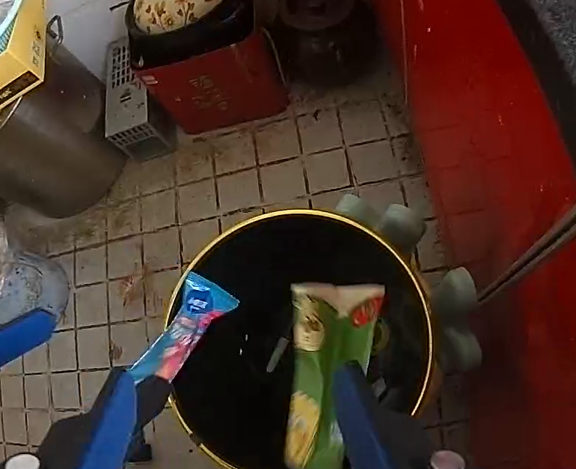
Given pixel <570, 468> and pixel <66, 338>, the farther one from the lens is pixel <66, 338>.
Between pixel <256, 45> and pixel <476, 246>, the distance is 56.9cm.
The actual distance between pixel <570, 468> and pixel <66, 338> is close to 106.7cm.
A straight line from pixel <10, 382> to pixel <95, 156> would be 64.3cm long.
